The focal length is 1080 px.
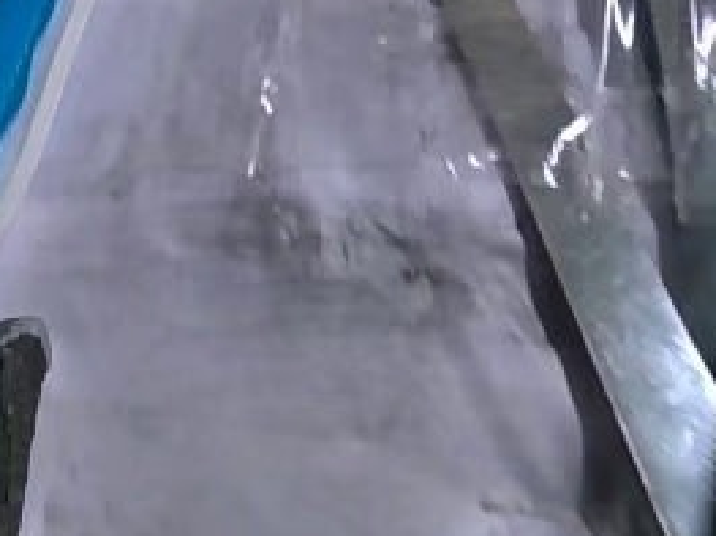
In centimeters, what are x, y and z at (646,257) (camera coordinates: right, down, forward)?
(3.0, -0.1, 11.2)

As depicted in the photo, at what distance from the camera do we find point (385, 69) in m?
0.130

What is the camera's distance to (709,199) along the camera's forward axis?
0.115 metres

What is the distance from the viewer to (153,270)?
0.375 ft

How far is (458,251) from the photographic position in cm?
11.3

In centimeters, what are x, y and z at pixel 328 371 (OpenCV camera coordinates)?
(-0.3, 1.0, 10.7)

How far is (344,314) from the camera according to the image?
0.110 meters

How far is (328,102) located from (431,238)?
2.3 cm

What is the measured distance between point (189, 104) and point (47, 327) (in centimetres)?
3.2

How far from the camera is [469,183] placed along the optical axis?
0.389ft

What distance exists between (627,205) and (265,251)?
0.039 metres

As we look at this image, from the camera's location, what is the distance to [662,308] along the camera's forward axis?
0.354 ft

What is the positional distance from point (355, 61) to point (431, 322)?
0.126 ft

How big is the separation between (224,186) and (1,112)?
0.111 ft

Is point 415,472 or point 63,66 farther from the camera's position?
point 63,66

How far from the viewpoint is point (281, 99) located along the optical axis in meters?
0.126

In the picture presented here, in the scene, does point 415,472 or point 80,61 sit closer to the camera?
point 415,472

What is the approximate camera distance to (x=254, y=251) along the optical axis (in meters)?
0.114

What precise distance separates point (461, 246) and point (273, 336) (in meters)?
0.022

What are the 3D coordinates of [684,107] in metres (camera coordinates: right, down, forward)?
(0.037, -0.018, 0.122)
